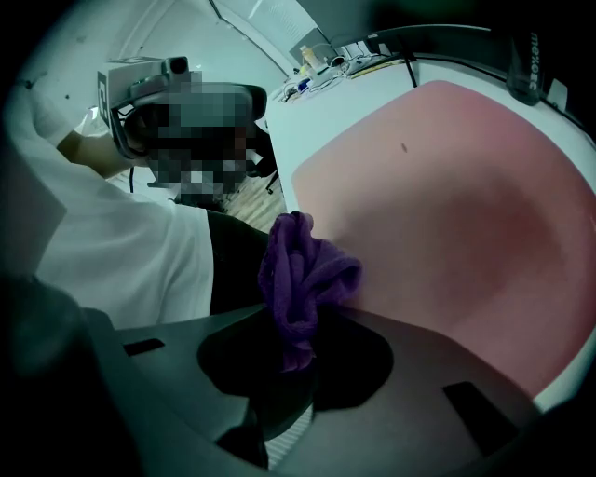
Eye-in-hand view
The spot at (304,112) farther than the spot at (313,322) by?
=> roughly 31.6 centimeters
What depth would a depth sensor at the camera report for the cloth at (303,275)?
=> roughly 9.6 centimeters
